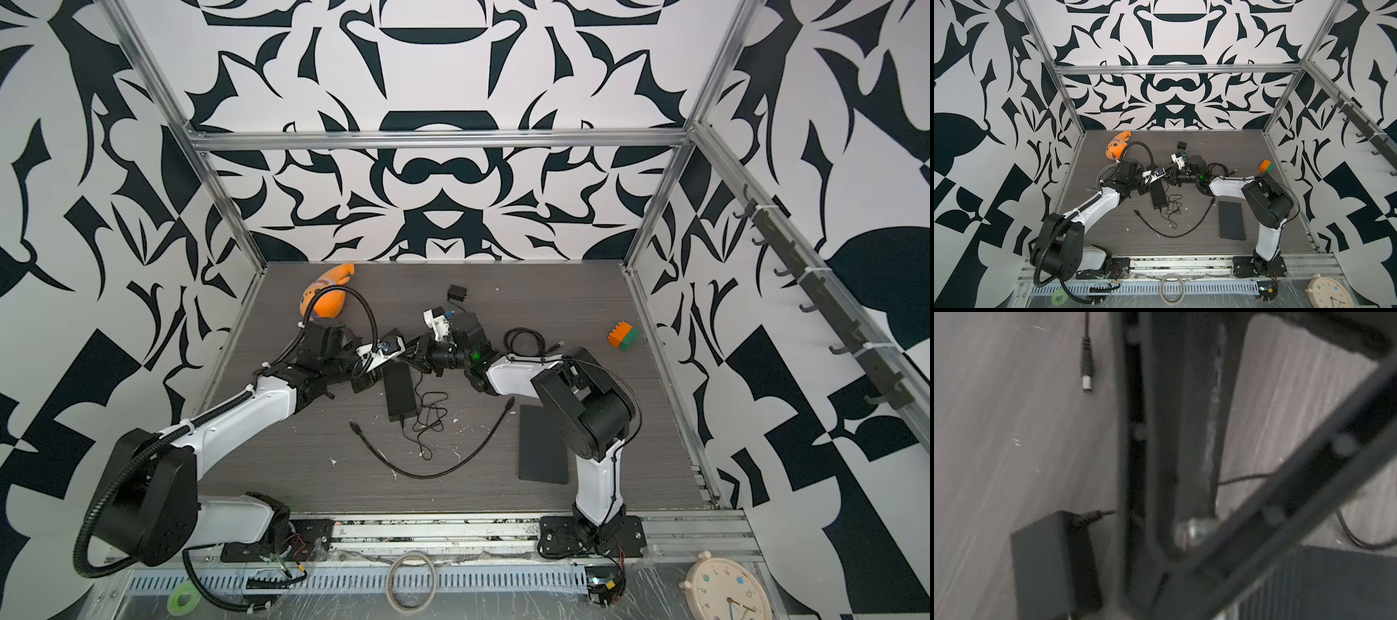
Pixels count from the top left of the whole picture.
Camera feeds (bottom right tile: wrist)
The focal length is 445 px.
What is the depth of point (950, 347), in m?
0.363
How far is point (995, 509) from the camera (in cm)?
28.8
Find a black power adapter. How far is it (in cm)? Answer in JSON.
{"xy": [1056, 570], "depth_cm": 22.6}
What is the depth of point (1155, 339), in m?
0.071
